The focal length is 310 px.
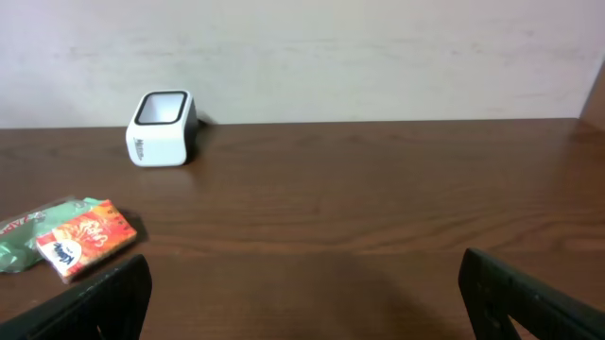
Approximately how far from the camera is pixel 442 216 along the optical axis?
1.178 ft

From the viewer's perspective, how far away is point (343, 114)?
1.943 ft

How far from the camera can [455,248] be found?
316mm

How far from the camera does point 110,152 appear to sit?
52.1cm

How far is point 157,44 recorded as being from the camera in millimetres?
536

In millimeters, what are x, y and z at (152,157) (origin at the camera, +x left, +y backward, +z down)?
(222, -462, -17)

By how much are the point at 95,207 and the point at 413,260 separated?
33.8 centimetres

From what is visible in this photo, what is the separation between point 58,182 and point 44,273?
0.636 feet

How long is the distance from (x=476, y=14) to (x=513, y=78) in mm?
142

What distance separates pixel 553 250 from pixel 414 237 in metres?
0.136

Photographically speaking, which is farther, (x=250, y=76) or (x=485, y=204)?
(x=250, y=76)

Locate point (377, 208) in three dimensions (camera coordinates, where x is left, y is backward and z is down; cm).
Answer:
(-9.5, -37.5, 4.8)

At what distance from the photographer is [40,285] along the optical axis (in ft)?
0.959

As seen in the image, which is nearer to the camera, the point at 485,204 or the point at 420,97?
the point at 485,204

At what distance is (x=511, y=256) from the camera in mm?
305

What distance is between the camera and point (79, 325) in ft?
0.209

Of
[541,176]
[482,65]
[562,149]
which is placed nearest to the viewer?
[541,176]

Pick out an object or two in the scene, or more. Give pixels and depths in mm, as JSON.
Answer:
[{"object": "orange box", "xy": [85, 235], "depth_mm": 301}]
